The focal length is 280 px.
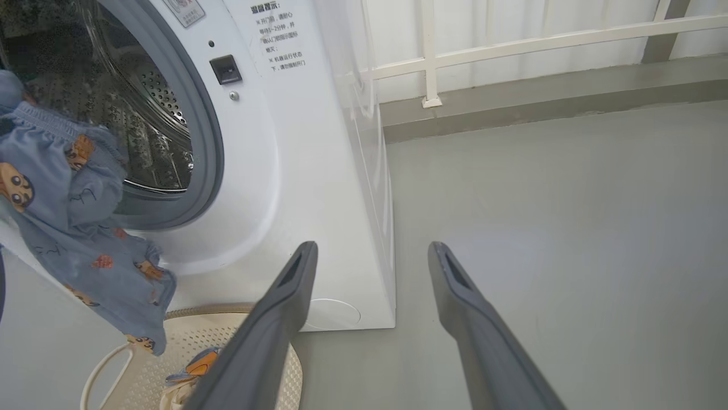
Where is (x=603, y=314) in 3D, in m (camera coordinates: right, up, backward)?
(0.383, -0.173, -0.438)

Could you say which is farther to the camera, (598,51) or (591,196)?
(598,51)

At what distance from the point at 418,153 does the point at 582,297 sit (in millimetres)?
623

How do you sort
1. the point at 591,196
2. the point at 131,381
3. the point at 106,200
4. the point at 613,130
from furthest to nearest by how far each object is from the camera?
1. the point at 613,130
2. the point at 591,196
3. the point at 131,381
4. the point at 106,200

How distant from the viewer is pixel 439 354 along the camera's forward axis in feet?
1.469

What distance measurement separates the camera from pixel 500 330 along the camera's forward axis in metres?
0.067

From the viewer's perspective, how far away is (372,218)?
337 millimetres

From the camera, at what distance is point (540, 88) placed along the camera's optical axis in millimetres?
987

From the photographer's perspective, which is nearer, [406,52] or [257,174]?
[257,174]

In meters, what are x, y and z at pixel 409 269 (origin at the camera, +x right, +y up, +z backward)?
(0.094, -0.133, -0.589)

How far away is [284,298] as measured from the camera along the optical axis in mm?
75

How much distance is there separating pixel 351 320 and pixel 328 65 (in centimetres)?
38.5

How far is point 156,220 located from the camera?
36.4cm

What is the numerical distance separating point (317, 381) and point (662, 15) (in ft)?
4.556

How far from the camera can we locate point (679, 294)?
1.412 ft

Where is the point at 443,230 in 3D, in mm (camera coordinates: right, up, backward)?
(184, -58, -659)

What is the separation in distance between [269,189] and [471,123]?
873 millimetres

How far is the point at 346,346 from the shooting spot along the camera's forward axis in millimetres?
491

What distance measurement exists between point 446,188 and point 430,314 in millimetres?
380

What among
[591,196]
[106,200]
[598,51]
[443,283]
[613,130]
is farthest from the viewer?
[598,51]

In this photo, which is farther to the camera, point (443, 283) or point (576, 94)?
point (576, 94)

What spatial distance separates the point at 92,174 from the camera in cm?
27.4

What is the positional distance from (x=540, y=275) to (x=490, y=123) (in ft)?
2.095
